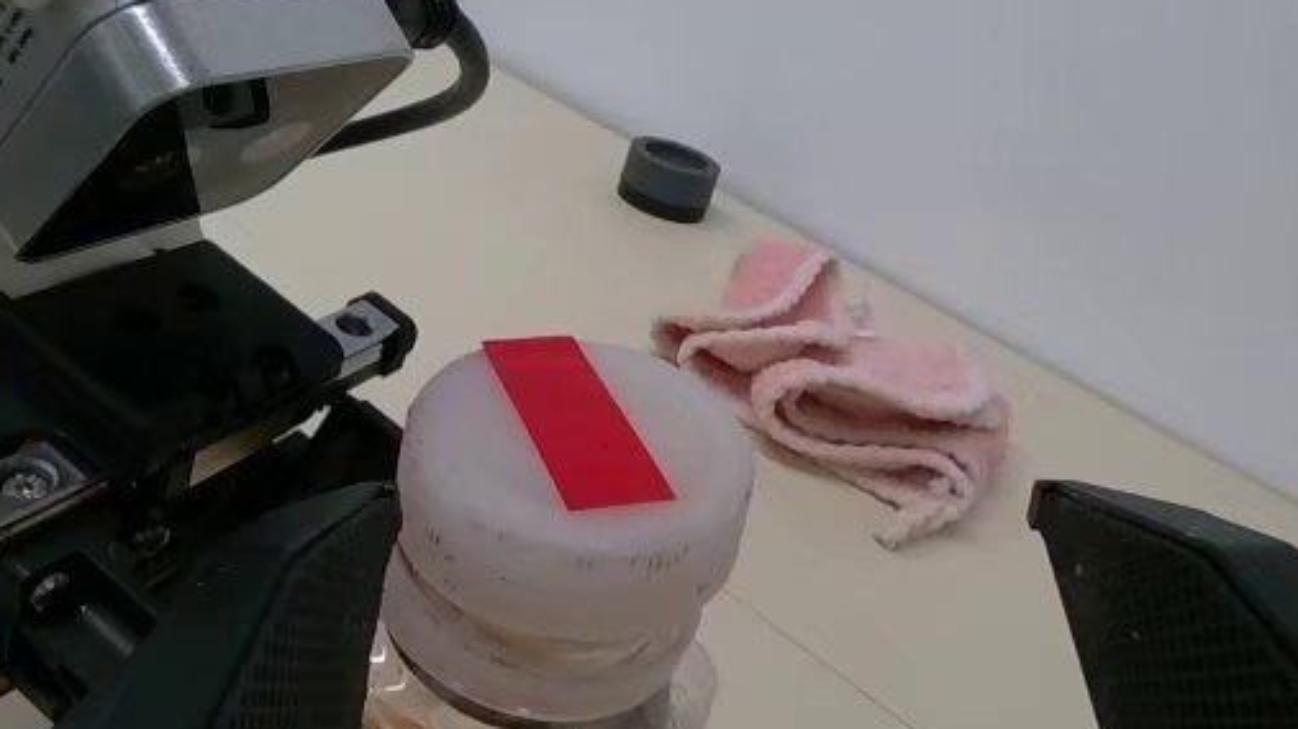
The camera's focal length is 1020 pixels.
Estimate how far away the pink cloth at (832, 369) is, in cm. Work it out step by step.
True size ≈ 16.3 cm
Opposite edges: (730, 280), (976, 494)
Size in pixels = √((976 − 730)² + (494 − 280)²) = 326 px
Depth = focal length × true size ÷ size in pixels = 1020 × 16.3 ÷ 326 = 51.0 cm
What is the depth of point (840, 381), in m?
0.46
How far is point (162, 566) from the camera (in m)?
0.14
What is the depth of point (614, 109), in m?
0.79
